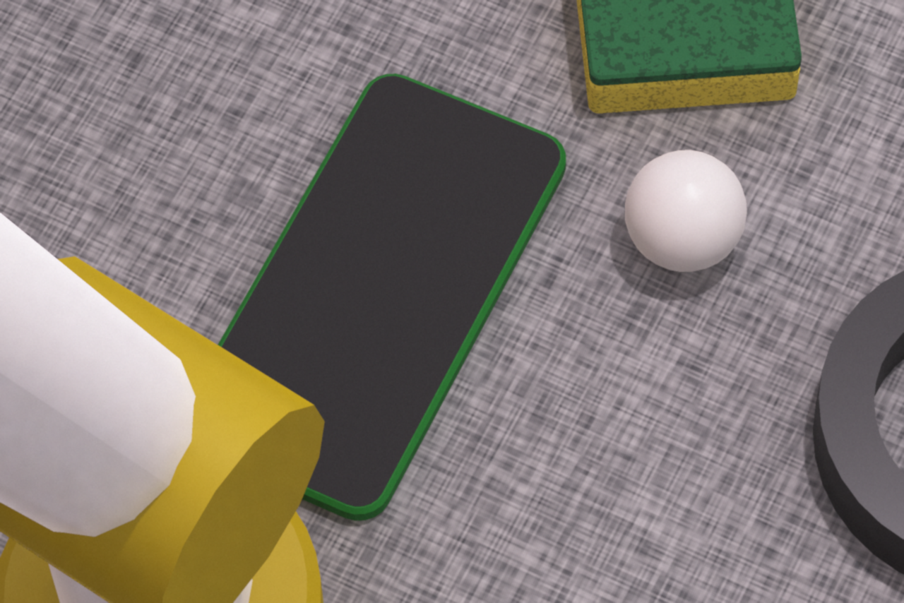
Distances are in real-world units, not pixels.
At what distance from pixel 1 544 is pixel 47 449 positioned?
0.268 meters

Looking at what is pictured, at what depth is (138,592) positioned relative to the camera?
2.998 ft

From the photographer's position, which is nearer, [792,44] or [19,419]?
[19,419]

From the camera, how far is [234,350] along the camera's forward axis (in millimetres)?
1103

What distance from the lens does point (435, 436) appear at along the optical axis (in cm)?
109.7

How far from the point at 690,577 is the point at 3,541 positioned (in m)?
0.218

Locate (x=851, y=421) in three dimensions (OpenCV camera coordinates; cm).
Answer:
(12.6, 3.8, 107.1)

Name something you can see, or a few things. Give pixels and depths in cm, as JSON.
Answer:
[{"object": "phone", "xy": [393, 275], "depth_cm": 111.5}]

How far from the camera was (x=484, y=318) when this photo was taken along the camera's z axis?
1111 mm

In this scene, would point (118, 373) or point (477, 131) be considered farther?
point (477, 131)

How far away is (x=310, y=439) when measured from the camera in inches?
37.31

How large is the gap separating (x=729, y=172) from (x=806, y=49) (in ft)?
0.262

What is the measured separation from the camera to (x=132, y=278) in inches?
44.29

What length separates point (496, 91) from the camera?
1157 mm

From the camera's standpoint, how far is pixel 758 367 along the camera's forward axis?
3.631ft

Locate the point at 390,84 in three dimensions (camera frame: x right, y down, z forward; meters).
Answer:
(-0.021, -0.073, 1.149)

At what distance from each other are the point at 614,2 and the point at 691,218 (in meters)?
0.093

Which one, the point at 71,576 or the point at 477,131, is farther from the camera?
the point at 477,131
